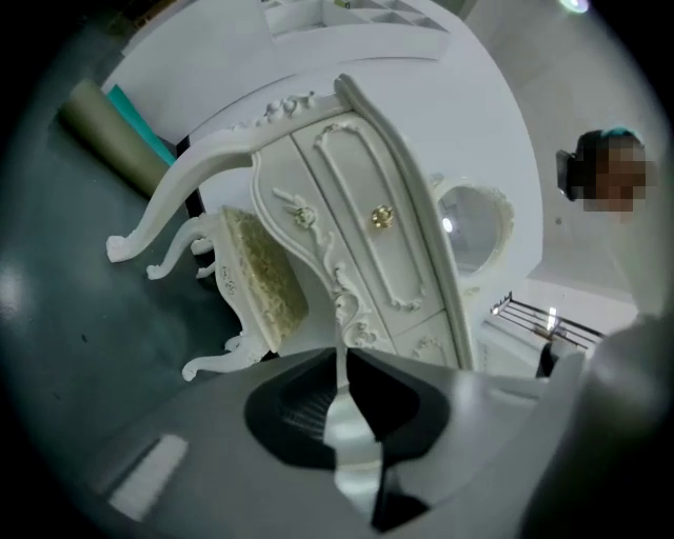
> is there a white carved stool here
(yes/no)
Yes.
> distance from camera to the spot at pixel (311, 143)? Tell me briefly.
Around 20.6 cm.
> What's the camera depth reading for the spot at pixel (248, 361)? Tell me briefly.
Around 31.6 cm.
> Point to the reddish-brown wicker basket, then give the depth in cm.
I'd need a view that shows the reddish-brown wicker basket, and this one doesn't.
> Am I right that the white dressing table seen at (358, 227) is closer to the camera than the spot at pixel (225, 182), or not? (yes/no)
Yes.
